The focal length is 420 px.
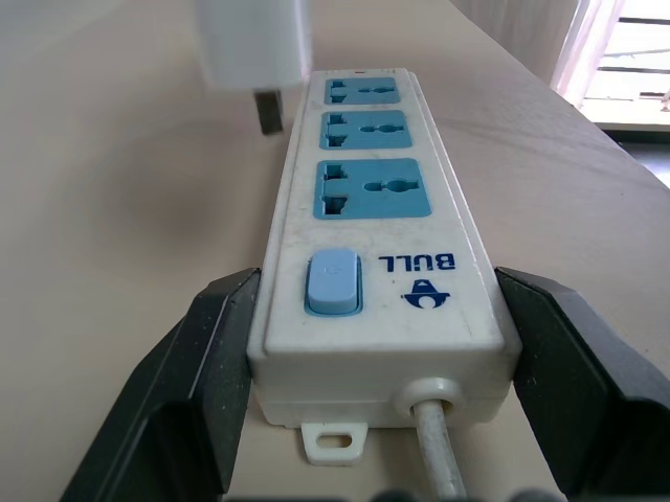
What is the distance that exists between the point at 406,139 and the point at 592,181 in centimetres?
10.9

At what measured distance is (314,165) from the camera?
13.8 cm

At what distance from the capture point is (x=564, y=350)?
0.226ft

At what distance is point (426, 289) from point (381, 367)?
21 mm

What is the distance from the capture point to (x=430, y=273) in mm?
97

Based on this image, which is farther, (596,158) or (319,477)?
(596,158)

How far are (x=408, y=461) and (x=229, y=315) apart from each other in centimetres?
5.7

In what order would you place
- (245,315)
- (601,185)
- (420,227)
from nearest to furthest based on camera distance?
(245,315) → (420,227) → (601,185)

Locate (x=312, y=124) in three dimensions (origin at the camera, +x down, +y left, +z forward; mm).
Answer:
(-50, 9, 163)

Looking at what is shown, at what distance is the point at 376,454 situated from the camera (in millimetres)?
98

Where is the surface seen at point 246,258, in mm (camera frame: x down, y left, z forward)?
(2, 32, 147)

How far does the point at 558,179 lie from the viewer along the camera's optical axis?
198 millimetres

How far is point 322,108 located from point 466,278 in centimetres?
11.0

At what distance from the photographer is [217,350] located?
2.68 inches

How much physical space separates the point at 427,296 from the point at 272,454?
53mm

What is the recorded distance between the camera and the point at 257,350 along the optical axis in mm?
84

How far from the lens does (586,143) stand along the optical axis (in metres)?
0.224

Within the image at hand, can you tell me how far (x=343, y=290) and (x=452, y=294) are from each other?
0.024m

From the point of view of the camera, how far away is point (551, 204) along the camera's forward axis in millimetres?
182

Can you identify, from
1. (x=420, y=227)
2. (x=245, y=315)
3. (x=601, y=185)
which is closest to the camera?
(x=245, y=315)

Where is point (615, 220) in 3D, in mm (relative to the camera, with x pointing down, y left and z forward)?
(-14, -120, 176)

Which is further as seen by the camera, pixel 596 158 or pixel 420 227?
pixel 596 158

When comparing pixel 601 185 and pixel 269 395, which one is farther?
pixel 601 185
